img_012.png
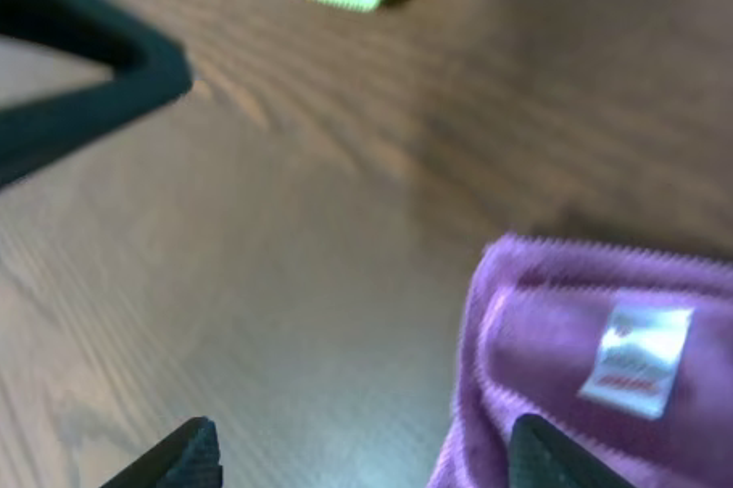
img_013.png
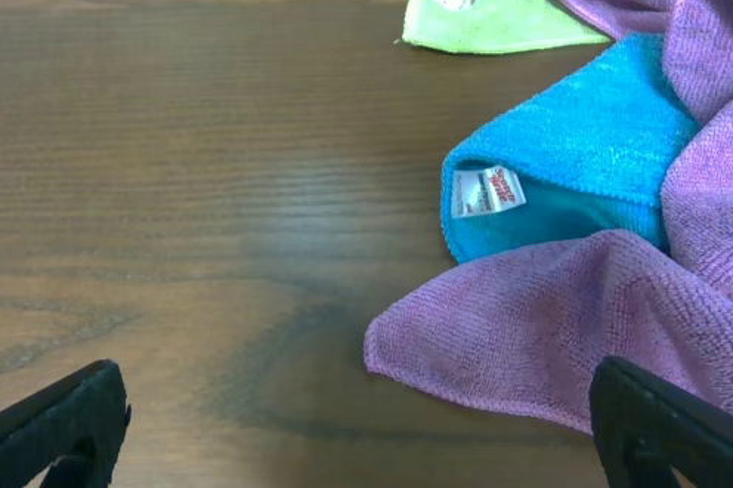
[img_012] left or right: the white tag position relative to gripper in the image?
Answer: right
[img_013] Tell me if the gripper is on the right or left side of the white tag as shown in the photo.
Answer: left
